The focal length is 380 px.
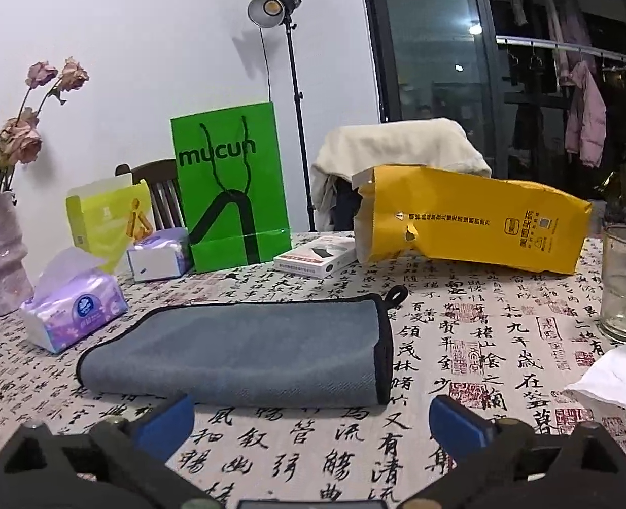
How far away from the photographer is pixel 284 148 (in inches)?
73.37

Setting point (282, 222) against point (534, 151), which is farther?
point (534, 151)

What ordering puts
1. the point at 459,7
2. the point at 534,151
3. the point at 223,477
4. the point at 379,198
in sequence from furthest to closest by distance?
the point at 534,151 → the point at 459,7 → the point at 379,198 → the point at 223,477

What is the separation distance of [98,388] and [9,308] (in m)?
0.502

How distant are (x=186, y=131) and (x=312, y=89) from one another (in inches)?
55.83

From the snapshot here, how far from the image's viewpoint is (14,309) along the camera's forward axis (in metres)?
0.589

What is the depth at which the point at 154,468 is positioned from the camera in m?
0.061

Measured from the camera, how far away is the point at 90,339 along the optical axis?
428 millimetres

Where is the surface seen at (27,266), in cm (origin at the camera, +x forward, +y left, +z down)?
(73.5, 70.4, 0.2)

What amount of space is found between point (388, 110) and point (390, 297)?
1759 mm

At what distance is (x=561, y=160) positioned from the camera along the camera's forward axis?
271.9 centimetres

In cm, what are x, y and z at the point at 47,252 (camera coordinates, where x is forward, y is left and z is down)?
(79.7, 68.2, -3.0)

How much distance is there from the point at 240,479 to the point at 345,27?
208.7cm

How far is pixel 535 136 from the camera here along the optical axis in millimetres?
2740

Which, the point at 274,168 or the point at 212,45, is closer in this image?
the point at 274,168

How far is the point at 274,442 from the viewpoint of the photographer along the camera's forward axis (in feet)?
0.781

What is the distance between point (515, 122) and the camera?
2.766 m

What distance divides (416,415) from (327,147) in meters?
1.300

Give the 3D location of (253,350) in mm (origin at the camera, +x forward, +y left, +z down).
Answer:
(322, 53, 84)

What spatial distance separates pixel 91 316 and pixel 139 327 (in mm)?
101

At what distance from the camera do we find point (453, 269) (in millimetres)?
517

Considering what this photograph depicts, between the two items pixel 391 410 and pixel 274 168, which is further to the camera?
pixel 274 168

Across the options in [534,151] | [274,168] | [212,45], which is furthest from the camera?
[534,151]
